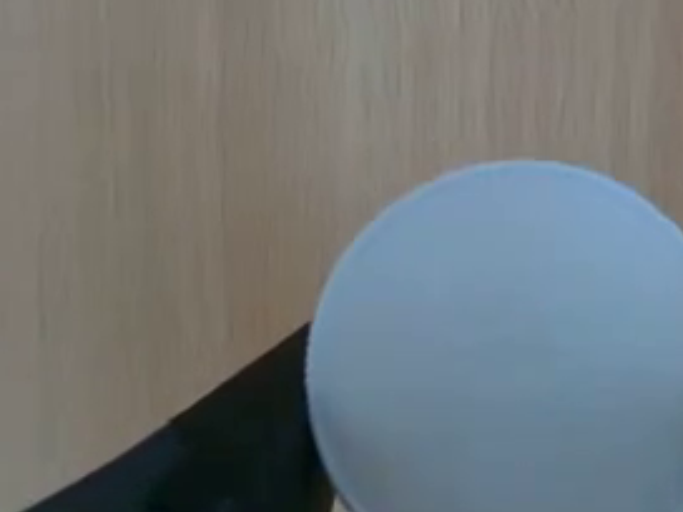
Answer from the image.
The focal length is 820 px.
Input: How far is the surface at (109,307) from where the picture was taken in cm? Just the number.
Output: 15.6
Input: How far is the white-capped orange bottle at (521,407) from where the picture was taken in cm? Just the number.
Output: 8.6
Input: How far is the surface at (254,224) from where the picture was taken in cm? Just the number.
Output: 15.3
Input: How far is the surface at (229,16) from where the picture was taken in cm? Just the number.
Output: 15.2
Input: How far is the surface at (588,79) from where the picture was taken in cm? Just the number.
Output: 14.7
Input: How far is the surface at (666,21) from where the picture was taken in cm? Just the number.
Output: 14.5
Input: Who's farther from the camera here, the surface at (249,417) or the surface at (593,134)?
Output: surface at (593,134)
